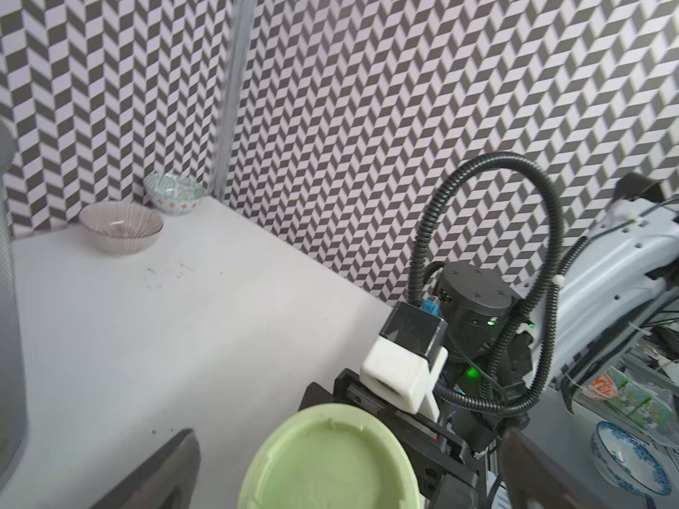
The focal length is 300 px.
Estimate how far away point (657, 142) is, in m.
0.503
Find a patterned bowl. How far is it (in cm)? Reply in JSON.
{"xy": [124, 227], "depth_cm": 55.0}
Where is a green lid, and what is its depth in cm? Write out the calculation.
Position in the image: (331, 468)
Opposite edges: (253, 461), (408, 461)
Apparent span = 408 - 253 = 155 px
Physical span ≈ 6.7 cm
Depth = focal length * physical span / apparent span = 300 * 6.7 / 155 = 13.0 cm
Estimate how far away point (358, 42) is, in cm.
61.0
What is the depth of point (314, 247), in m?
0.810
